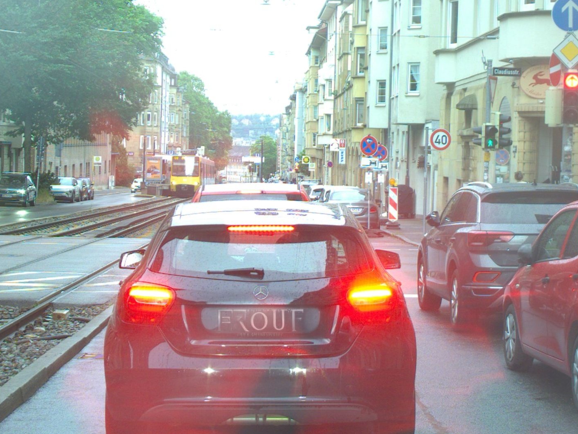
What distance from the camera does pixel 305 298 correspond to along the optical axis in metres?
7.58

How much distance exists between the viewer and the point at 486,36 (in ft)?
147

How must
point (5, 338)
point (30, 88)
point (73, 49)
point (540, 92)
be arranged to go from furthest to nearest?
point (30, 88) → point (73, 49) → point (540, 92) → point (5, 338)

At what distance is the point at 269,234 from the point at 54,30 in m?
48.5

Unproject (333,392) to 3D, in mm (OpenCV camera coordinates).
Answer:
(240, 929, 7520)

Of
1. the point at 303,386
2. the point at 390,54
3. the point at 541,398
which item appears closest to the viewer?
the point at 303,386

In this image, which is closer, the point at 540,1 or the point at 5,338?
the point at 5,338

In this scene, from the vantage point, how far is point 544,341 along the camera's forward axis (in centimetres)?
1075

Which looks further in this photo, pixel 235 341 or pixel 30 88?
pixel 30 88

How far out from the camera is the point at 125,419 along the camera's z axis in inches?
298

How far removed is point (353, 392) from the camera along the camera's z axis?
7533mm

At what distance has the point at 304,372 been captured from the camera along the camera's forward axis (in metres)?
7.55

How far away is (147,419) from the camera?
24.6 feet

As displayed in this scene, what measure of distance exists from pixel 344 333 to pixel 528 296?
4.32 meters

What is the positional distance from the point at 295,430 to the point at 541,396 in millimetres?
3388

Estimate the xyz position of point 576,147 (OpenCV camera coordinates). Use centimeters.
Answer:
(797, -191, 3902)

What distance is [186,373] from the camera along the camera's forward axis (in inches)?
297

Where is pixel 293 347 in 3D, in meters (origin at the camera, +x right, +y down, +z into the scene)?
(0.03, 0.69, 7.52)

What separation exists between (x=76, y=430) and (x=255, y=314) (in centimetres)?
173

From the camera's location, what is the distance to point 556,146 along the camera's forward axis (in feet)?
117

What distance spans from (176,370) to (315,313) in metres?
0.81

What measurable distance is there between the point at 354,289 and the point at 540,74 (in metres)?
28.1

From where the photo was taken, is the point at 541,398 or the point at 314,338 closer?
the point at 314,338
